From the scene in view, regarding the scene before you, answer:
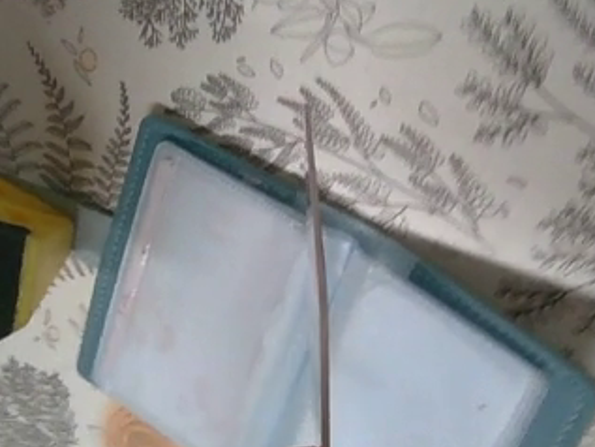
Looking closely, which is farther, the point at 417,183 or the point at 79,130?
the point at 79,130

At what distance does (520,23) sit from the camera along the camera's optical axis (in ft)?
0.586

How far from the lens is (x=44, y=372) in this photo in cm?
28.8

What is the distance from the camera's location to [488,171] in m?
0.190

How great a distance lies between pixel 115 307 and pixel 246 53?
9.8 cm

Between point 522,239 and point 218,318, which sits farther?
point 218,318

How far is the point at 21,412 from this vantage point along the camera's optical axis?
299 mm

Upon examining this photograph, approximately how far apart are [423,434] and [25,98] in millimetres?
178

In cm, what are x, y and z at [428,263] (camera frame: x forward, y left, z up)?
(20.3, -3.6, -1.1)

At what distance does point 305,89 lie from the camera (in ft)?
0.689

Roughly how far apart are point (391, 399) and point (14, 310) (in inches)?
4.66

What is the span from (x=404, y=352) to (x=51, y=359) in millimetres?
147

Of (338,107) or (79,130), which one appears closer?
(338,107)

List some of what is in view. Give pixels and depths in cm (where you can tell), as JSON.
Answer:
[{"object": "holder", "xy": [547, 416], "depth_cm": 19.5}, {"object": "thin pale pinkish card", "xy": [323, 344]}]

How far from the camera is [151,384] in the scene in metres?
0.250

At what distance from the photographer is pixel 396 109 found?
0.198 m

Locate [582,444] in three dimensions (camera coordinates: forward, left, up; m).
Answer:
(0.194, -0.076, -0.059)

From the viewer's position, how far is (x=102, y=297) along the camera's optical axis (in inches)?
10.07
